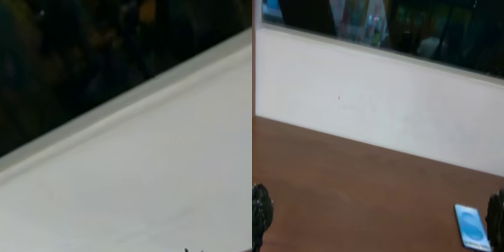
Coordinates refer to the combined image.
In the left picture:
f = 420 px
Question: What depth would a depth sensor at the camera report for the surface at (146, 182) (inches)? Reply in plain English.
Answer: About 28.1 inches.

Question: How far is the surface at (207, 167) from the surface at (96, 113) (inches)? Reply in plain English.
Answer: Just about 8.1 inches.

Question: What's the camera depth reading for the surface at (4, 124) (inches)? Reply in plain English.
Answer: Roughly 34.6 inches from the viewpoint.

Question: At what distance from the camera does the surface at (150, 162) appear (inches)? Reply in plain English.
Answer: I'd say 27.4 inches.

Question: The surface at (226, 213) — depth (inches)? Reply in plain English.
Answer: It's about 29.1 inches away.

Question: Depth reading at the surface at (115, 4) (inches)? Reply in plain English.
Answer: About 29.8 inches from the camera.

